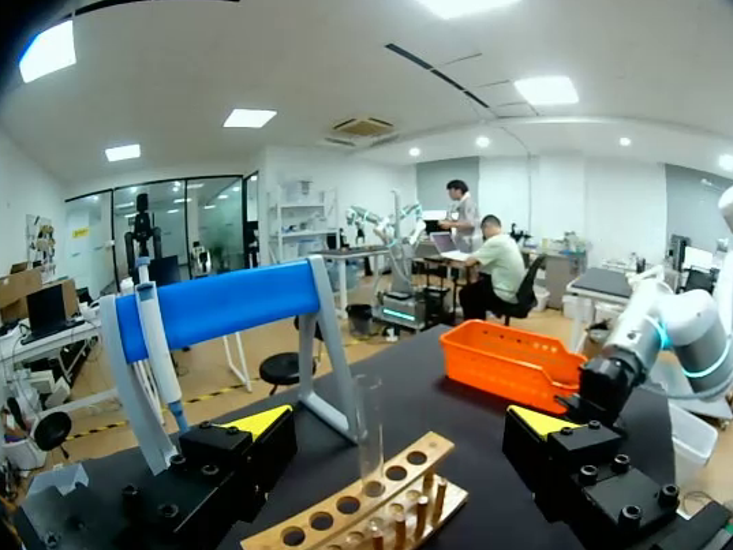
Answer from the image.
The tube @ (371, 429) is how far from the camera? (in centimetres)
19.5 centimetres
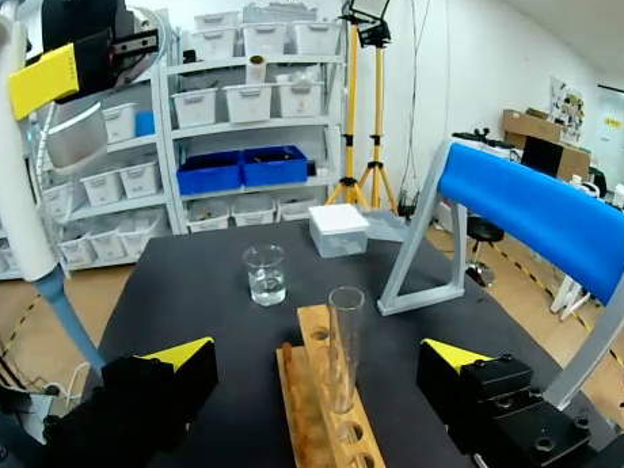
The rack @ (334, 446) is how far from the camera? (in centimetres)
17.5 centimetres
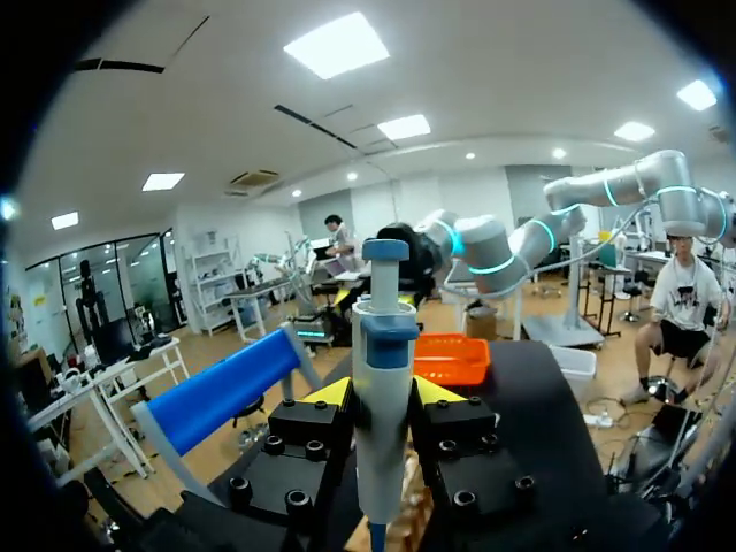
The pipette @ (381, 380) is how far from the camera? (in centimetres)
8.8 centimetres
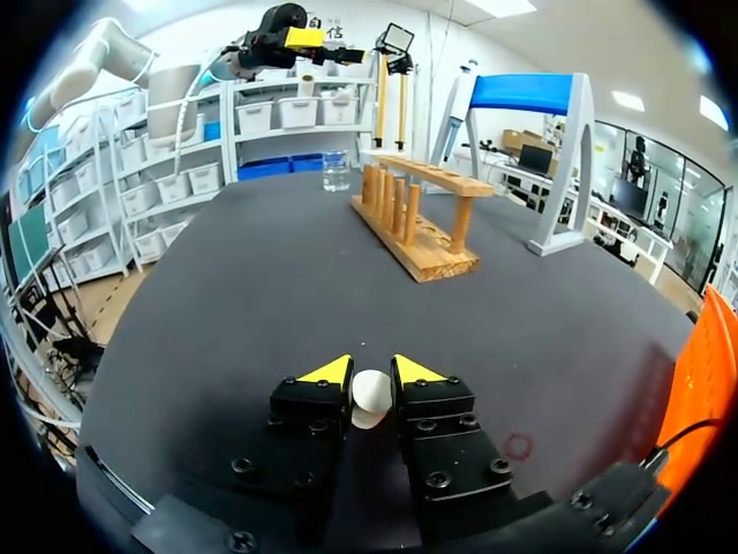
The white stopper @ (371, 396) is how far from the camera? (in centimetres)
8.6 centimetres
